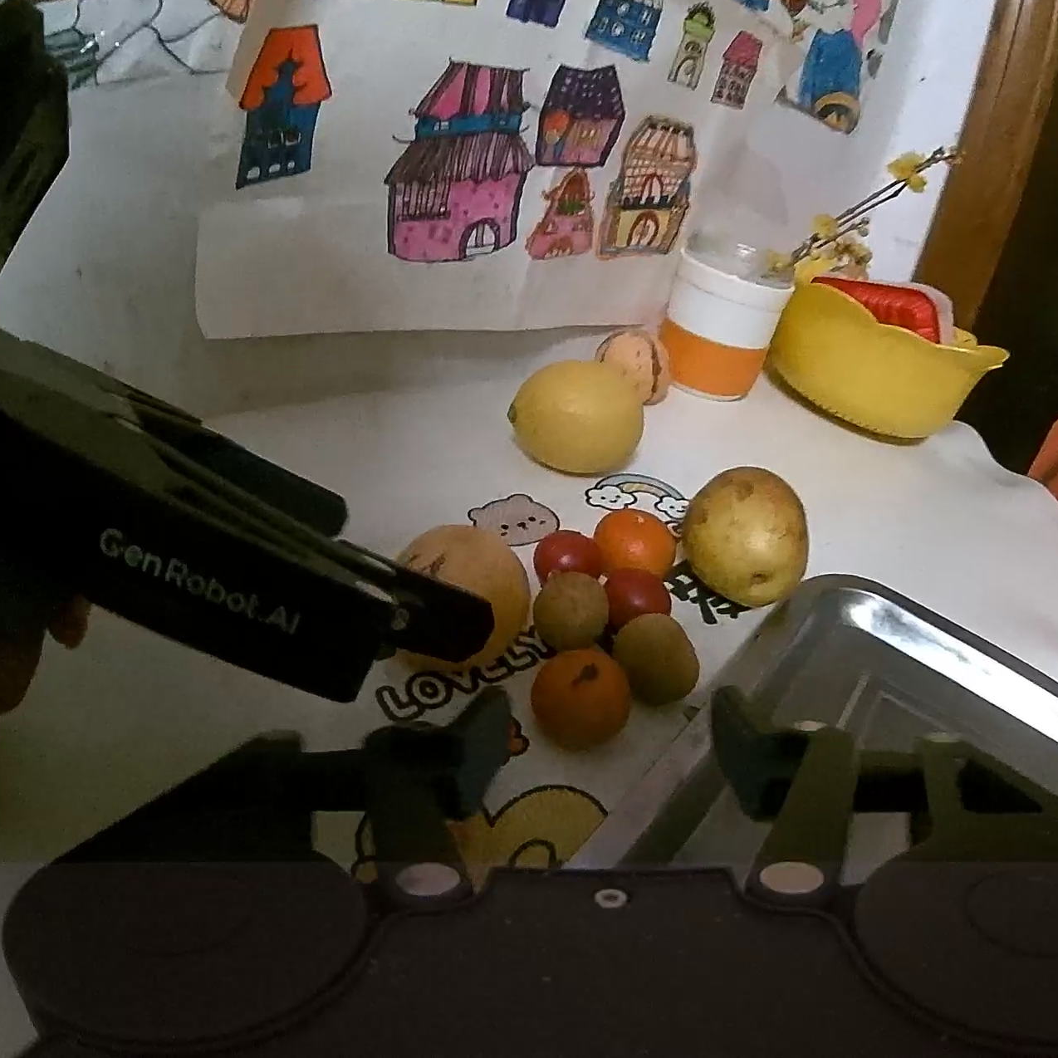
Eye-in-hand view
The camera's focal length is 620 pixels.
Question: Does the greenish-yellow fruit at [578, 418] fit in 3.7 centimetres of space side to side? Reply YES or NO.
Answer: NO

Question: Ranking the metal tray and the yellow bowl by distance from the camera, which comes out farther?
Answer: The yellow bowl

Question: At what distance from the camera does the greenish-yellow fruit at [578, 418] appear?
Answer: 27.2 centimetres

